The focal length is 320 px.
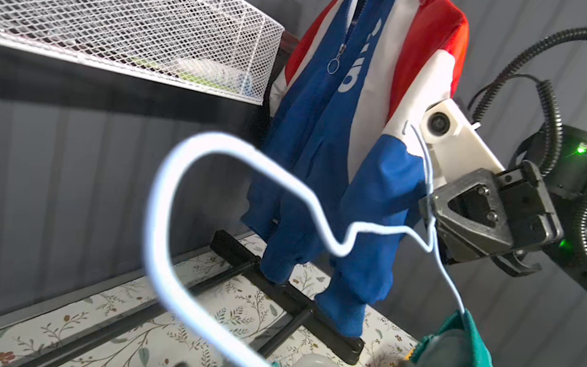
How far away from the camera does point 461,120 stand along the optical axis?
297 mm

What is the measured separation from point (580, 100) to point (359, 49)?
1.562 ft

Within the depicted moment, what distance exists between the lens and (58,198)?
17.07 inches

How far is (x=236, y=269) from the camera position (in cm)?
65.0

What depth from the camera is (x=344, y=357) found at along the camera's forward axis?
0.589 m

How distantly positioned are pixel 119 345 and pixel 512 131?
2.630 feet

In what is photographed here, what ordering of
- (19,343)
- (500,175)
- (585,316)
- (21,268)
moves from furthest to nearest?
(585,316)
(21,268)
(19,343)
(500,175)

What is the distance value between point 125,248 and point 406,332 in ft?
2.236

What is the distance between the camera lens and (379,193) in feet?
1.084

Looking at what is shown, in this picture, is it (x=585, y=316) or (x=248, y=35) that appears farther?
(x=585, y=316)

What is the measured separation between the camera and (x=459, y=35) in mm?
335

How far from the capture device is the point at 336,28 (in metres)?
0.489

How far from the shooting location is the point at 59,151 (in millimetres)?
411

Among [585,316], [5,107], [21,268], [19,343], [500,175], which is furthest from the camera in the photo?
[585,316]

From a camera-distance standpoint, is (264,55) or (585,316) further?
(585,316)

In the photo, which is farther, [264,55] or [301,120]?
[301,120]

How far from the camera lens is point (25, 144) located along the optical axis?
376 mm

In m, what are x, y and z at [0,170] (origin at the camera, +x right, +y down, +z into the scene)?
(-0.337, -0.013, 0.366)

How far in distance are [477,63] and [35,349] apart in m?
0.892

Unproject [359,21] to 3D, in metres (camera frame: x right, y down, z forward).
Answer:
(0.093, -0.215, 0.468)

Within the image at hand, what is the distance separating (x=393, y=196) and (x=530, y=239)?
116 millimetres

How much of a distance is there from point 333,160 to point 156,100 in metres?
0.283

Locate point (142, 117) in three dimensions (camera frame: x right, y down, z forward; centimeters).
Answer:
(-22.7, -9.3, 48.6)
